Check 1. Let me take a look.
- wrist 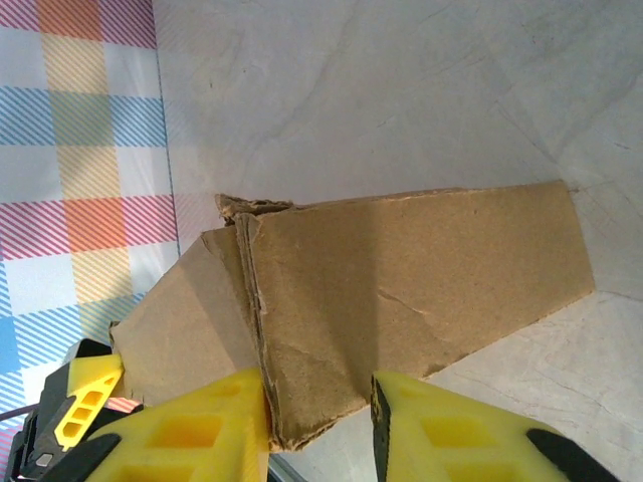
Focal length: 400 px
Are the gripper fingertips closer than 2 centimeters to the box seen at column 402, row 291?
no
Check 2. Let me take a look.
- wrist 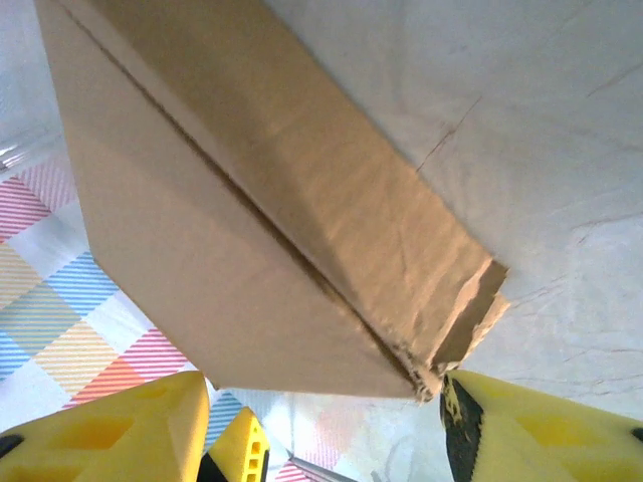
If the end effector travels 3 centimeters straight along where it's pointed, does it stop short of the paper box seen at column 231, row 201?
yes
